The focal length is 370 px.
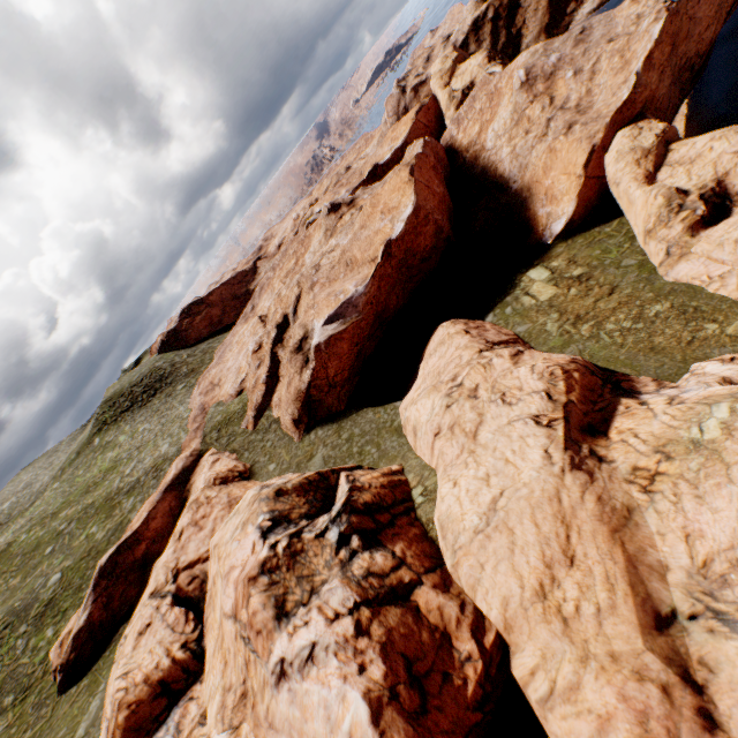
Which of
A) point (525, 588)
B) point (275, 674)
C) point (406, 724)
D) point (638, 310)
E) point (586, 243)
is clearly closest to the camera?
point (406, 724)

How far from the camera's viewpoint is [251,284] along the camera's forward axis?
7250 cm

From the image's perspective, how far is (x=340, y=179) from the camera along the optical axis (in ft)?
224

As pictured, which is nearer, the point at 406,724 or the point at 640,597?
the point at 406,724

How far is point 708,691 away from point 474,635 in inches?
250

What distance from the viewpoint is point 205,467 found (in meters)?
32.3

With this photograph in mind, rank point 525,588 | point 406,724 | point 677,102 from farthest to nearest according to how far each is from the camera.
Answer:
1. point 677,102
2. point 525,588
3. point 406,724

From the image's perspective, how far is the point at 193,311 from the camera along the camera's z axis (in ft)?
222

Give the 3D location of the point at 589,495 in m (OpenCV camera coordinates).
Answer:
(8.37, 4.79, 13.98)

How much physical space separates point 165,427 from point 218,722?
1477 inches

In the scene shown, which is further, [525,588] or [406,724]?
[525,588]

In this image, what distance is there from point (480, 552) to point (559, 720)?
5000 millimetres

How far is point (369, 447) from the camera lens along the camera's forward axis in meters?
25.8

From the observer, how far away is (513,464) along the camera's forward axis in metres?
16.2

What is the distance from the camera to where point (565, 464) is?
1496 cm

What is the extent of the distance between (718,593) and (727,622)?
0.71 meters

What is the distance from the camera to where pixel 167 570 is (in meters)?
23.7

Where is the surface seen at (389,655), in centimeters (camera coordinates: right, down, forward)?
(68, 963, 1241)

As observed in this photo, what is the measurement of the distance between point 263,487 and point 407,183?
29538 millimetres

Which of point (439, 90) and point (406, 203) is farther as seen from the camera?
point (439, 90)

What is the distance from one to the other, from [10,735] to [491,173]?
196 ft

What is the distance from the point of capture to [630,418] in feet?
50.3

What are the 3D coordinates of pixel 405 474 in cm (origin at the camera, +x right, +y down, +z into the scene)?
(217, 631, 2206)
